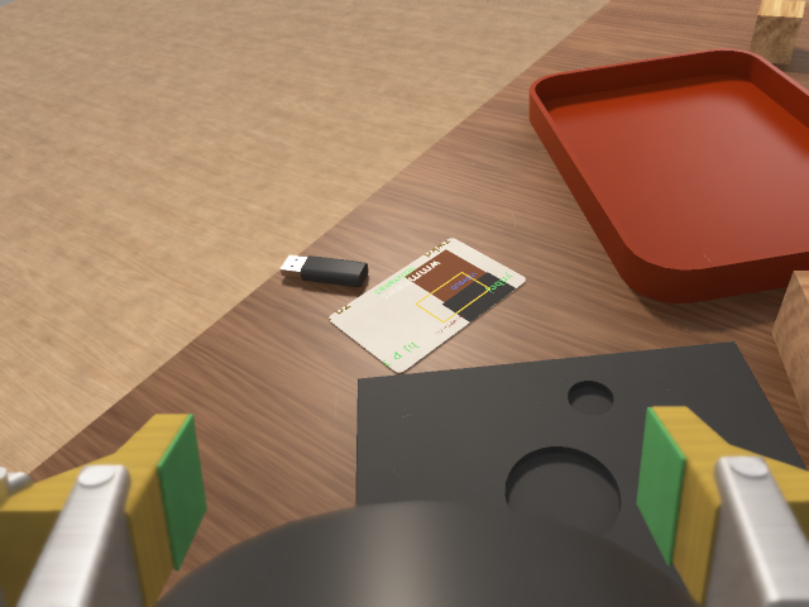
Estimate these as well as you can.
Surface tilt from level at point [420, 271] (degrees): 0°
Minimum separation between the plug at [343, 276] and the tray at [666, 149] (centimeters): 12 centimetres
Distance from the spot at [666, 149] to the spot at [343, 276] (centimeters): 21 centimetres
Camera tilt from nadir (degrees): 48°
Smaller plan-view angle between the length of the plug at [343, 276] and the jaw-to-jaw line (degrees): 17°
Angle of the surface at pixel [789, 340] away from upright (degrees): 0°
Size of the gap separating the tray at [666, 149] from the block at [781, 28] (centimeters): 3 centimetres
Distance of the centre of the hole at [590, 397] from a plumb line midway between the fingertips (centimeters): 12 centimetres
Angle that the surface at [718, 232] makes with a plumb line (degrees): 90°
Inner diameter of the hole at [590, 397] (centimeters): 2 centimetres
